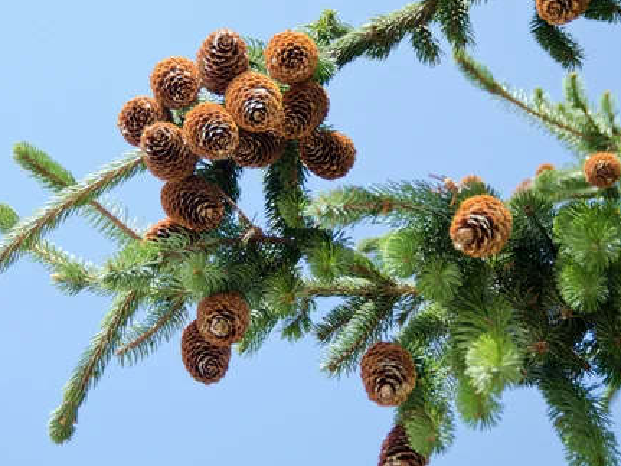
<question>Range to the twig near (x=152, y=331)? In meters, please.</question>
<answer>Roughly 1.611 meters.</answer>
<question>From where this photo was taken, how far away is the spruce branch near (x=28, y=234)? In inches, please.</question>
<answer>The depth is 59.0 inches.</answer>
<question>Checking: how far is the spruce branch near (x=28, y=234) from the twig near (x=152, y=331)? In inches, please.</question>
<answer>7.4 inches or so.</answer>
